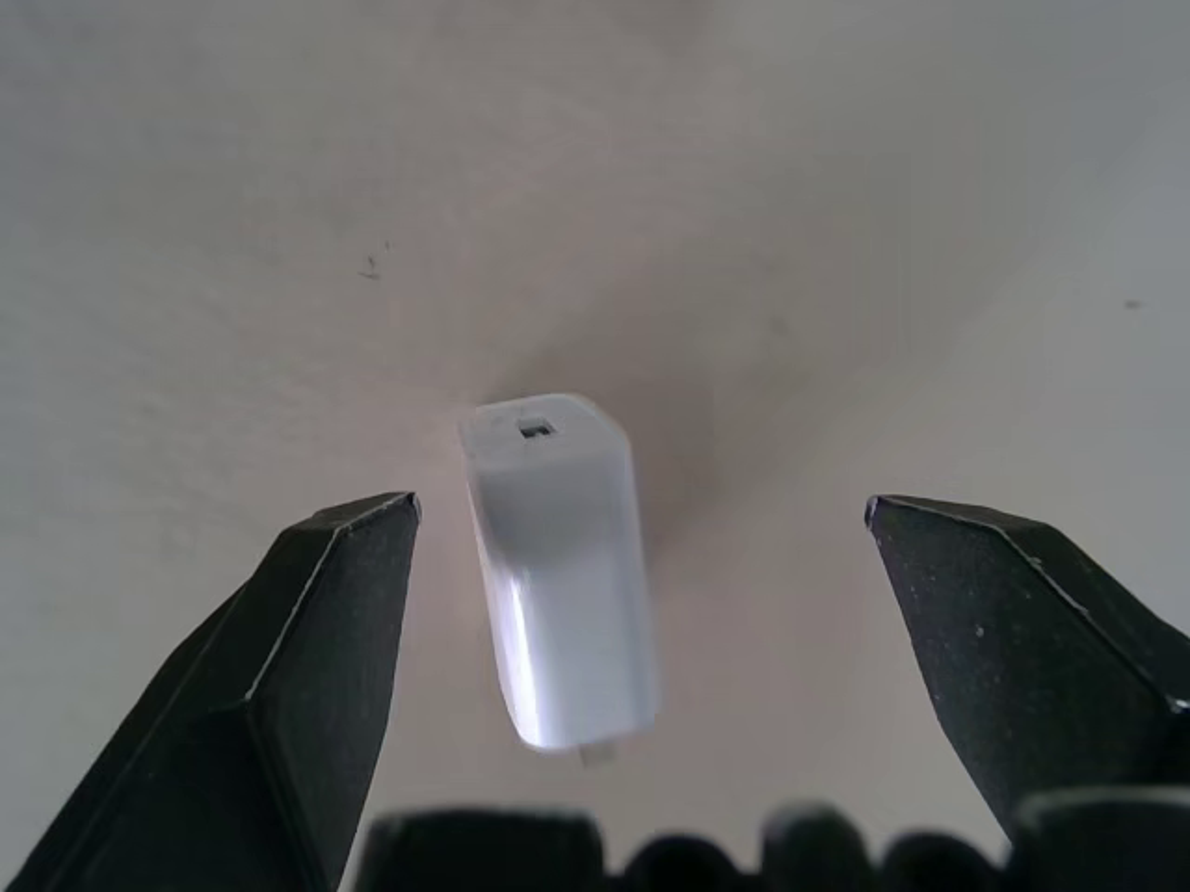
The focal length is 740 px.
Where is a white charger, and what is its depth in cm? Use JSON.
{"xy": [556, 567], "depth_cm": 10.4}
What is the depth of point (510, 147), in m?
0.123
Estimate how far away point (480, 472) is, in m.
0.102
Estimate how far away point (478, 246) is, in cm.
12.5
